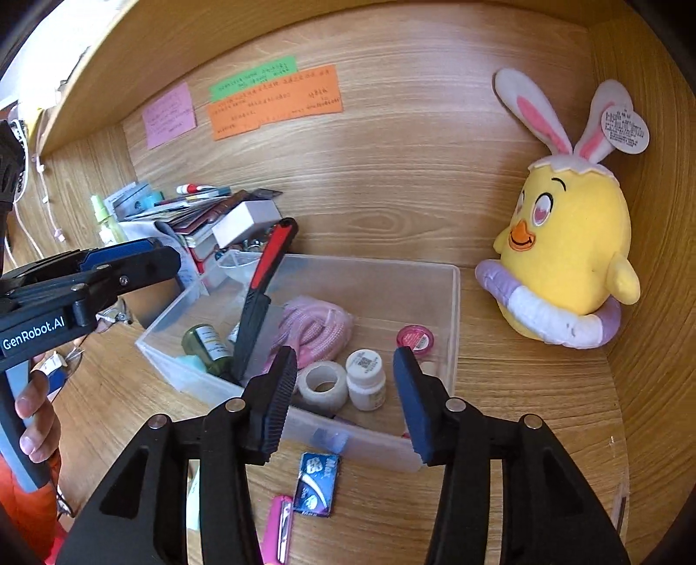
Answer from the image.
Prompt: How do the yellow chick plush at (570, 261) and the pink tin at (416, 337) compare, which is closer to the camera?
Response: yellow chick plush

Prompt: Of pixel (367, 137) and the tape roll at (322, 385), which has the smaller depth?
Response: tape roll at (322, 385)

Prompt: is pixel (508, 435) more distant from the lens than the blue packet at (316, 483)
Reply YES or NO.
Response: NO

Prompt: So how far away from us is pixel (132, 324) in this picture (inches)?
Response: 13.7

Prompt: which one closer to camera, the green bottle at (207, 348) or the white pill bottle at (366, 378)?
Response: white pill bottle

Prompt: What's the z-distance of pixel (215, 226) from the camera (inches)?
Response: 13.4

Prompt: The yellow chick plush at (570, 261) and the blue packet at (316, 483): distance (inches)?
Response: 9.7

